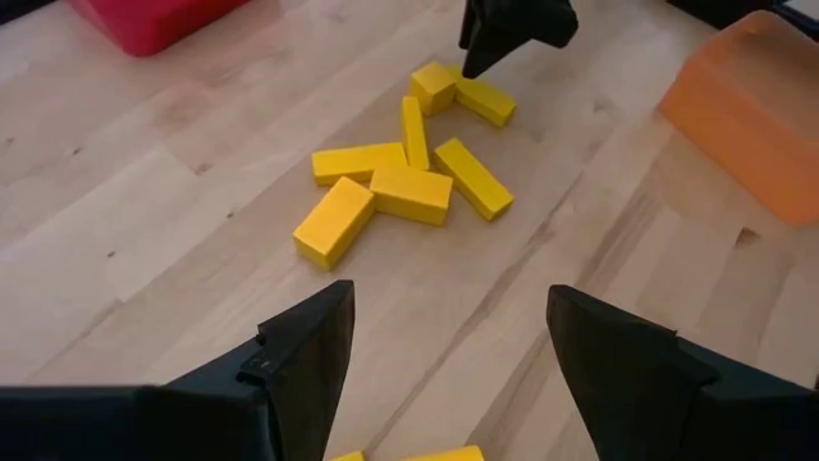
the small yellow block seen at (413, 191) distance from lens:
12 inches
